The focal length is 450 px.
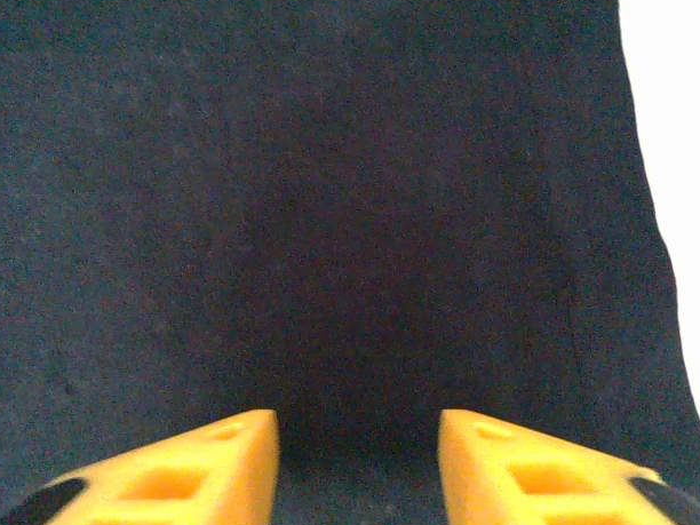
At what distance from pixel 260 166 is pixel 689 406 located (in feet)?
0.359

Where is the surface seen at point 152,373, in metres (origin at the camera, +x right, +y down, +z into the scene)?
(-0.044, 0.025, 0.101)

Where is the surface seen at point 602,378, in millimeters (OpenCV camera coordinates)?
(56, 26, 99)

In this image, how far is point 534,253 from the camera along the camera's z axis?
96 mm

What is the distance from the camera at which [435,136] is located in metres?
0.094

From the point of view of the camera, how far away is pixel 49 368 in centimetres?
10.1

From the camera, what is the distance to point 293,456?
102mm

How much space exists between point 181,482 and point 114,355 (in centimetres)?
4.1

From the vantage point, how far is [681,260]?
0.096 metres

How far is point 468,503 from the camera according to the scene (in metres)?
0.073

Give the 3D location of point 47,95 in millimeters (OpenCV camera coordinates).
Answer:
(-63, -35, 93)

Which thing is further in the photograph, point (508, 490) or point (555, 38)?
point (555, 38)

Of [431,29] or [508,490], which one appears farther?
[431,29]

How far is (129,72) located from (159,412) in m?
0.074

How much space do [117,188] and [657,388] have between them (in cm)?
12.7

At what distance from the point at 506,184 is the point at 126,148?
8.1cm

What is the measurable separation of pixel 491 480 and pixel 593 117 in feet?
0.246

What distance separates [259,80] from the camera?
3.67 inches

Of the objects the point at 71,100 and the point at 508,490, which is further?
the point at 71,100

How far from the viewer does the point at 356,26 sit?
0.092 metres

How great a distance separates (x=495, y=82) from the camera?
0.093 meters
